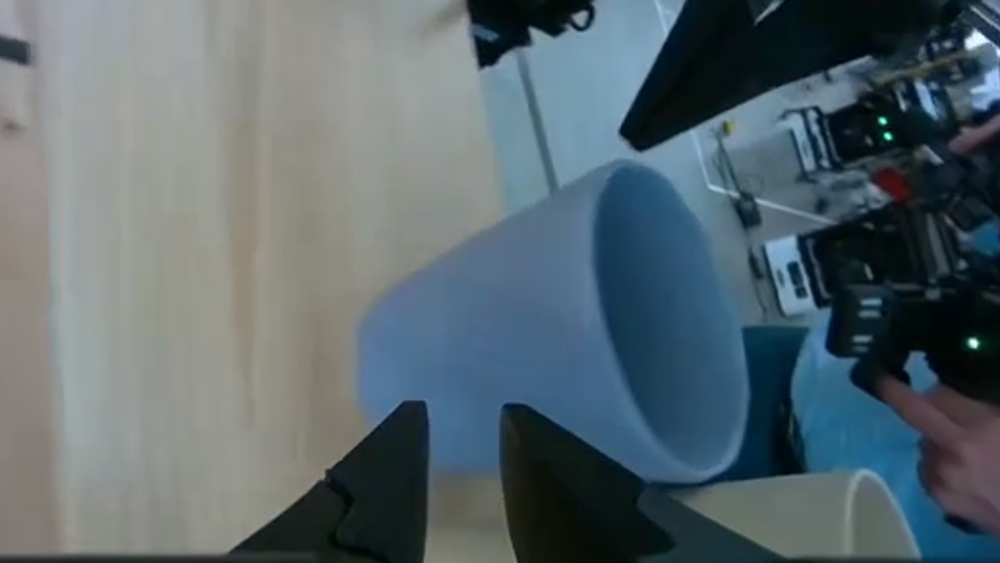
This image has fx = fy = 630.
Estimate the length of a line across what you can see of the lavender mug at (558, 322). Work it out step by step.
Physical span ≈ 11.8 cm
Edge pixels: (364, 322), (737, 322)
Span in the image = 737 − 364 = 373 px
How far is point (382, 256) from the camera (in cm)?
23.4
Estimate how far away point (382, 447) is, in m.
0.09
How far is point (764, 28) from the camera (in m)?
0.17
